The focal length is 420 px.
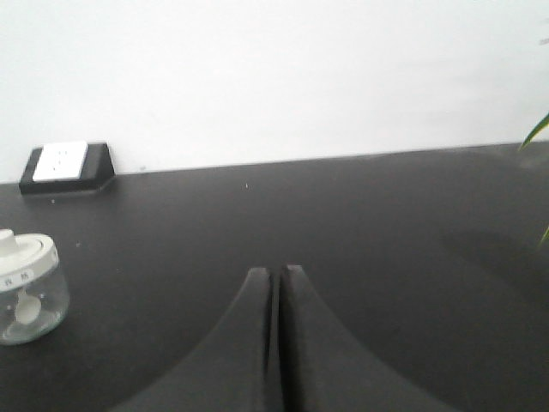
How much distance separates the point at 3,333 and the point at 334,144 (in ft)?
2.096

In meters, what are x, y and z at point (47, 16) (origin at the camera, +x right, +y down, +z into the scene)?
(-0.407, -0.317, 0.760)

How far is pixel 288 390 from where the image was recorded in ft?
0.273

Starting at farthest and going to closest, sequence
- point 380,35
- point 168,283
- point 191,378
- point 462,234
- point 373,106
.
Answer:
1. point 373,106
2. point 380,35
3. point 462,234
4. point 168,283
5. point 191,378

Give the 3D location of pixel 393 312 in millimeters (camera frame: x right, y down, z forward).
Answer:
(114, 115, 404)

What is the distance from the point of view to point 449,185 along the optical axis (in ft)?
2.225

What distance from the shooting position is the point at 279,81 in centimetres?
80.7

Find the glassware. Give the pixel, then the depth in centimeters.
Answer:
(27, 287), 38.1 centimeters

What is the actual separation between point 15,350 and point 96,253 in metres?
0.179

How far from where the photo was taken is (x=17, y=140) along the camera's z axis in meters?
0.850

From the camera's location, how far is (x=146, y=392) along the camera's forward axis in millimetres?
70

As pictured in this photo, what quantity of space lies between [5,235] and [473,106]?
80.1 cm

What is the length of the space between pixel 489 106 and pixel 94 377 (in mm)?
810

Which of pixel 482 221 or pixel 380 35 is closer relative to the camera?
pixel 482 221

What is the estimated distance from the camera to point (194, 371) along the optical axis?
7.2 centimetres

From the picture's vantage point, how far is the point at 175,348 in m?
0.385

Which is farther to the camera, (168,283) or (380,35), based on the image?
(380,35)

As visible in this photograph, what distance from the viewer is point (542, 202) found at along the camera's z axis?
0.600m
